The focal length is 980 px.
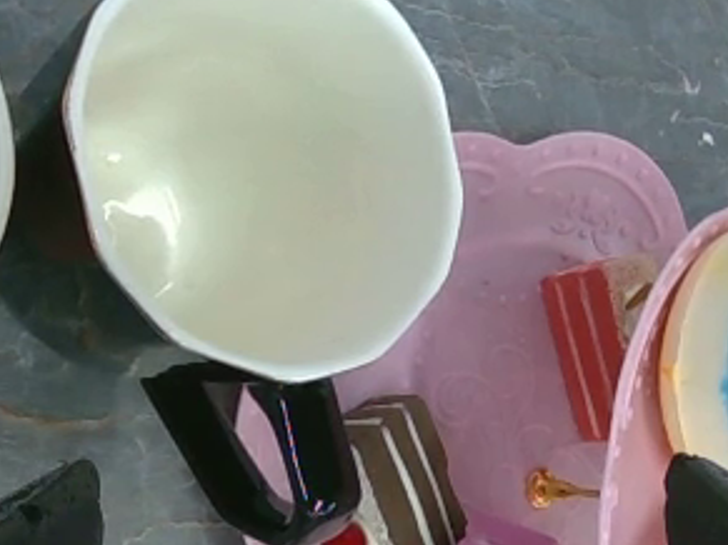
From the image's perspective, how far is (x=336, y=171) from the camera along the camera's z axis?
22.8cm

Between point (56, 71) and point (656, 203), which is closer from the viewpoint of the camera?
point (56, 71)

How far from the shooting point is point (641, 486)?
0.221 m

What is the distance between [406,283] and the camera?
0.666 ft

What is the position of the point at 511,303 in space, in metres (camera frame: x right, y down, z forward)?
(0.054, 0.012, 0.356)

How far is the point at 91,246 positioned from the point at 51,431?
11.6cm

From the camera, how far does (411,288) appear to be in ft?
0.661

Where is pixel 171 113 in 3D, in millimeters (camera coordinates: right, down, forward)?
(-50, -41, 261)

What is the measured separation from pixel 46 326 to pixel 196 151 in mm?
63

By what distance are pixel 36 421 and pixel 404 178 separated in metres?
0.124

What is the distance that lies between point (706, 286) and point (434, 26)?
0.563ft

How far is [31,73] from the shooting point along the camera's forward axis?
276mm

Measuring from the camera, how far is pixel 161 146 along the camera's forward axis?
272 millimetres

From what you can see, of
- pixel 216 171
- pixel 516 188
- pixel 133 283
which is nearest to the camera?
pixel 133 283

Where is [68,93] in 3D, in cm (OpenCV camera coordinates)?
(-4.8, -2.9, 16.6)

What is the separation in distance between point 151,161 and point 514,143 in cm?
15.2

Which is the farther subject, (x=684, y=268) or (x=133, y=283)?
(x=684, y=268)

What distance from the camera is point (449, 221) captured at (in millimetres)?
207

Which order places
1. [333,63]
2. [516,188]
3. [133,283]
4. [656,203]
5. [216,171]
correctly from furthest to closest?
[656,203], [516,188], [216,171], [333,63], [133,283]

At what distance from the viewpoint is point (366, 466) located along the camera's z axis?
28.4 cm

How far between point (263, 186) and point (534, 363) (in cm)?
15.1

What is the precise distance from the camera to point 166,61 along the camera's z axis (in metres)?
0.233

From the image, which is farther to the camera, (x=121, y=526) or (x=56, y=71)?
(x=121, y=526)
